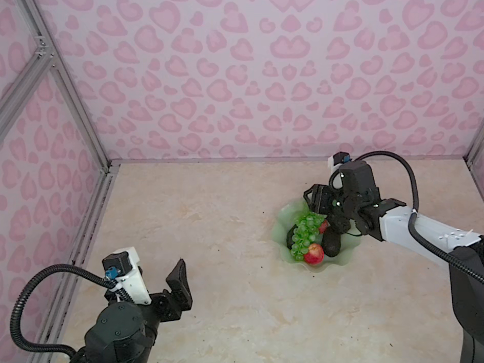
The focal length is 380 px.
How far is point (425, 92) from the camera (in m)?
1.084
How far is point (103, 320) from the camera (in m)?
0.491
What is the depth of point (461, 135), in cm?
120.2
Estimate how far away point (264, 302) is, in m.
0.930
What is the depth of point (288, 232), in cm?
101.4
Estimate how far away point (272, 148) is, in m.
1.237
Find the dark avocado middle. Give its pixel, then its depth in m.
(331, 243), 0.968 m
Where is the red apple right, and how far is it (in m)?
(315, 254), 0.961 m
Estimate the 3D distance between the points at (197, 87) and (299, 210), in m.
0.443
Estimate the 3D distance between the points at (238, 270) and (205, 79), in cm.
52.3
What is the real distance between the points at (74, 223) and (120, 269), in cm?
65.3
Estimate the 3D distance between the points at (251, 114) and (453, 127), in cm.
61.9
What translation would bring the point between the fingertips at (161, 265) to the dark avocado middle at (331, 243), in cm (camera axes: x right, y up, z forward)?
35.3, 0.6, 27.2
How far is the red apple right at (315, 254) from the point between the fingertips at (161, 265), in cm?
41.0
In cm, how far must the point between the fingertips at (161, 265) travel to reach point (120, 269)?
14.2
